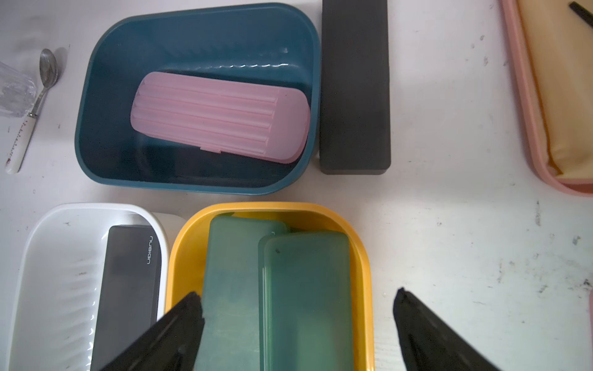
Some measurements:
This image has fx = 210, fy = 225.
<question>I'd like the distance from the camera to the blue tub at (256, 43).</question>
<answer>9.1 inches</answer>
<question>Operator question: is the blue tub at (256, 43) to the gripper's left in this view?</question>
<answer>Yes</answer>
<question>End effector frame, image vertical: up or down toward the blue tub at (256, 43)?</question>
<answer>Up</answer>
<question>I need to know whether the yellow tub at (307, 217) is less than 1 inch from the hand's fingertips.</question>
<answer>No</answer>
